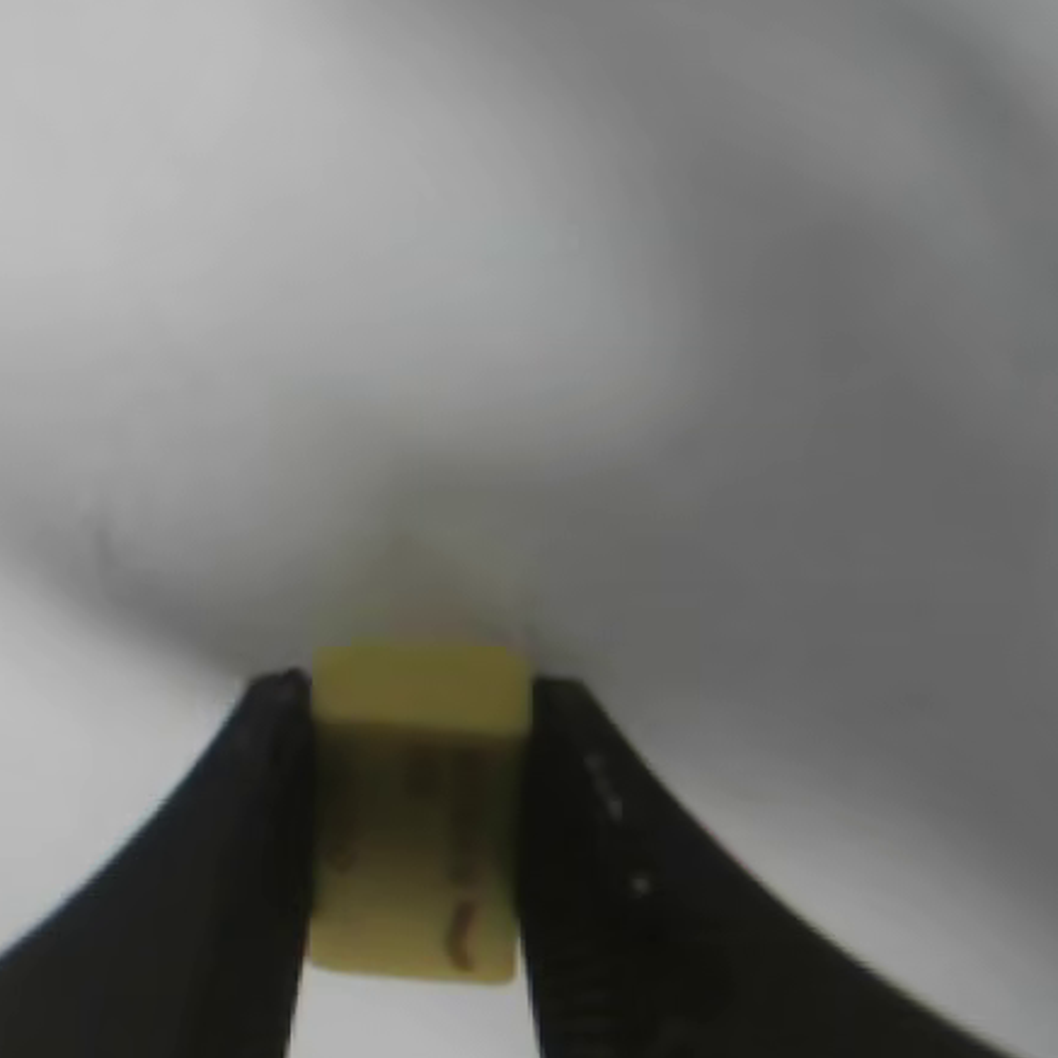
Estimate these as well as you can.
<question>how long is the yellow eraser located at (417,809)</question>
<answer>0.033 meters or so.</answer>
<question>will need to grip the yellow eraser located at (417,809), how wide is it</question>
<answer>Around 0.019 meters, I'd say.</answer>
<question>Find the depth of the yellow eraser located at (417,809).</question>
<answer>The yellow eraser located at (417,809) sits about 0.113 meters away.</answer>
